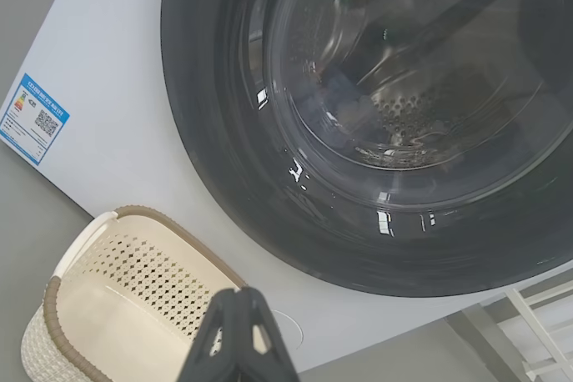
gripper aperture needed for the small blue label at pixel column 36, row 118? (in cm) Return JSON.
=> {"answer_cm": 6.7}
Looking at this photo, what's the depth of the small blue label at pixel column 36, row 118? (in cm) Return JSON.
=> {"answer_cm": 48.4}
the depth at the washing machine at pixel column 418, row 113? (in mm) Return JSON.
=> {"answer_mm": 400}
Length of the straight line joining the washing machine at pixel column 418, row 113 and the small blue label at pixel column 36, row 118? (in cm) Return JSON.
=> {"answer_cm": 43.1}
